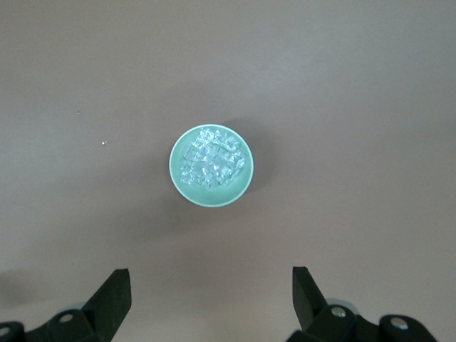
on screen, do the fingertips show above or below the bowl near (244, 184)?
The fingertips appear below the bowl near (244, 184) in the picture.
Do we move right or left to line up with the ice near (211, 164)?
Left, that's it.
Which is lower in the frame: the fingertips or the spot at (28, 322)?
In the frame, the spot at (28, 322) appears lower than the fingertips.
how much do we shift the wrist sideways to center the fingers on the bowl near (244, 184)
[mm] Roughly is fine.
Probably 38 mm right.
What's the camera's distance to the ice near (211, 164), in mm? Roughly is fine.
Around 458 mm.
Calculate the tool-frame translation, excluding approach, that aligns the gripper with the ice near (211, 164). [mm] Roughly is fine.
You'd move 17 mm left and 38 mm up.
